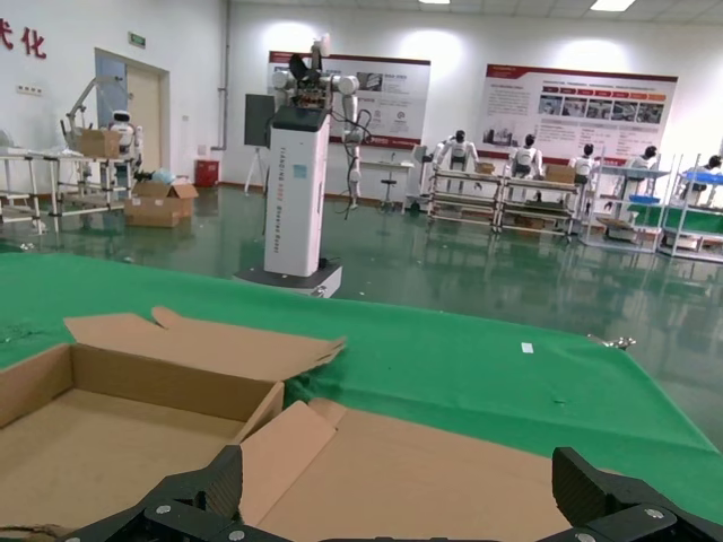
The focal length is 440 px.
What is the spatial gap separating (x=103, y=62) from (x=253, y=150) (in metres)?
2.300

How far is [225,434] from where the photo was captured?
1.448ft

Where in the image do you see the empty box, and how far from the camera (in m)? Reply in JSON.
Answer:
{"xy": [103, 434], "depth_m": 0.420}

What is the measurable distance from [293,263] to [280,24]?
5.502 metres

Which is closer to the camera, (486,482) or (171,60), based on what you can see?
(486,482)

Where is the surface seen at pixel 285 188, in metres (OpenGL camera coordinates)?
(-0.447, 0.487, -2.518)

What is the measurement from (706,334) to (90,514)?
3.778 m

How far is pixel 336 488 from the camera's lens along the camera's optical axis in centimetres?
36.3

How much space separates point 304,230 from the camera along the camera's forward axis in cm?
258.7

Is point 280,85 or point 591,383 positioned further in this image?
point 280,85

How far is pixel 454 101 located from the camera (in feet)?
21.093

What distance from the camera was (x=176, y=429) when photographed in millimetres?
440

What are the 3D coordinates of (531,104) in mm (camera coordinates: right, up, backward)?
(2368, 2395, -6218)

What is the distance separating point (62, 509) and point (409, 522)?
0.262 m

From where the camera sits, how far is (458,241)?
519.7 centimetres

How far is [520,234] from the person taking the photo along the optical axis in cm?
588.7

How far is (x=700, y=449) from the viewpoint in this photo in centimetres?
47.8
